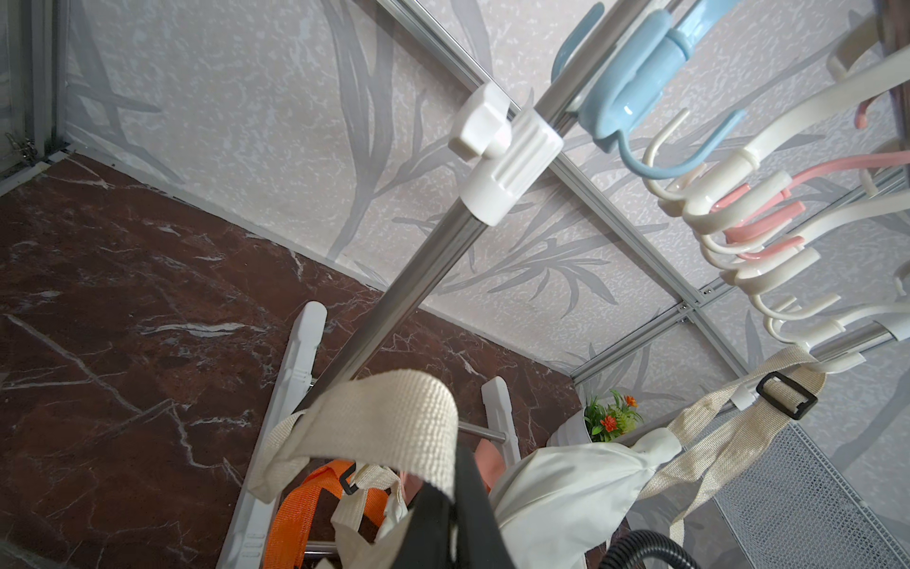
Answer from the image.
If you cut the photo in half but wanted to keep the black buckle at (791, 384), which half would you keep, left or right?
Right.
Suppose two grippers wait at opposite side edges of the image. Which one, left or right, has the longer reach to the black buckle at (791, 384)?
Left.
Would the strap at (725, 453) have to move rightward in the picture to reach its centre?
No.
